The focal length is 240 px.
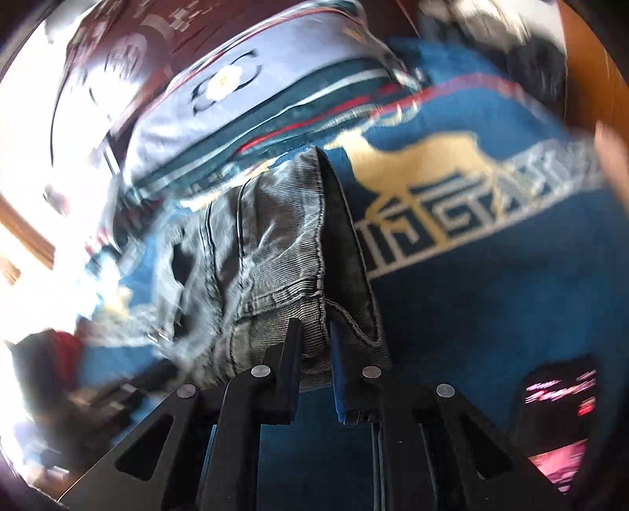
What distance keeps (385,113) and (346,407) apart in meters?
0.34

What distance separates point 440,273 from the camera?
6.40 inches

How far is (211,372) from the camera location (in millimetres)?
153

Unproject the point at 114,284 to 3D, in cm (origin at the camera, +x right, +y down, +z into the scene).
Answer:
(-45.8, 5.1, 41.7)

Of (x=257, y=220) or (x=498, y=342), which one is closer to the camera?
(x=498, y=342)

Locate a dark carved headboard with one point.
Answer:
(118,59)

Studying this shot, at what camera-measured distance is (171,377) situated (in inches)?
6.21

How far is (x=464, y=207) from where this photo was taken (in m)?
0.18

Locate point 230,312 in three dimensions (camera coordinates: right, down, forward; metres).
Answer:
(-0.058, 0.036, 0.163)

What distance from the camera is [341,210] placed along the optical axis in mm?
174

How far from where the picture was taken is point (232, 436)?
49mm

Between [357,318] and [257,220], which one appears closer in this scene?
[357,318]

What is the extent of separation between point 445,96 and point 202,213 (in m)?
0.34

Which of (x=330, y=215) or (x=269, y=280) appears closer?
(x=269, y=280)

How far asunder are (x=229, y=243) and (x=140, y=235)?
388mm

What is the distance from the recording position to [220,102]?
362mm

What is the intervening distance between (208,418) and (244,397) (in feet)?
0.05

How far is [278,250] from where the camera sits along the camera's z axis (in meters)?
0.16
